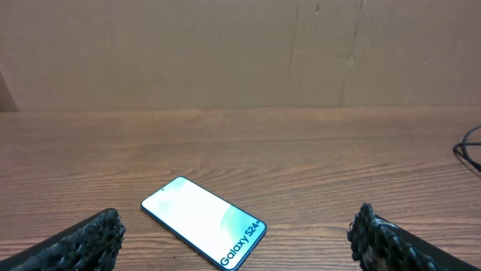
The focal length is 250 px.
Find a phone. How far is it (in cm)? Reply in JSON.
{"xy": [214, 226], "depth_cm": 29.0}
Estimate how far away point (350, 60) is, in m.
0.59
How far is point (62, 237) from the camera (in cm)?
6.8
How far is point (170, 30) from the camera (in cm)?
53.4
